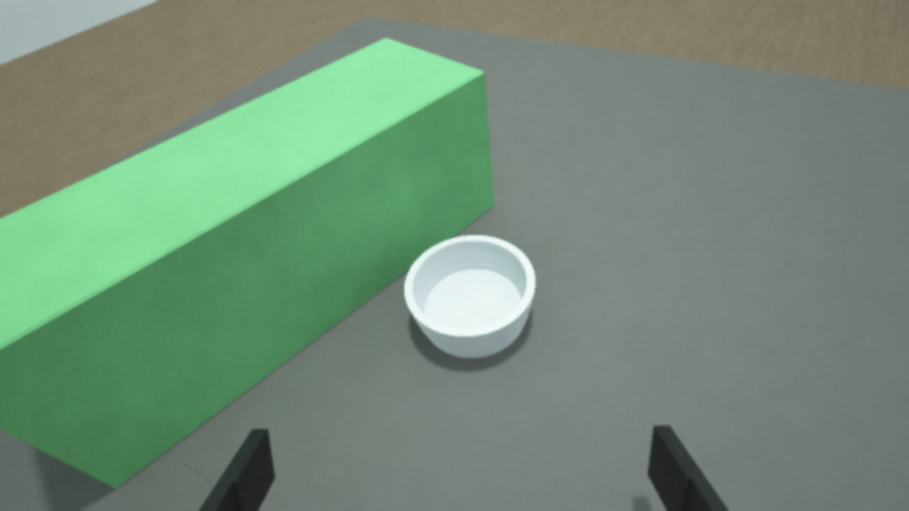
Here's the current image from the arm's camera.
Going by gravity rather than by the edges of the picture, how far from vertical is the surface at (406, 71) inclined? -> About 90 deg.
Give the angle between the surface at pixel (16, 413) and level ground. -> About 90 deg.
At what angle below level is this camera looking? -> About 46 deg.
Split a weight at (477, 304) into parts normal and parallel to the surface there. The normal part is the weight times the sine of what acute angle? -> About 90 deg.
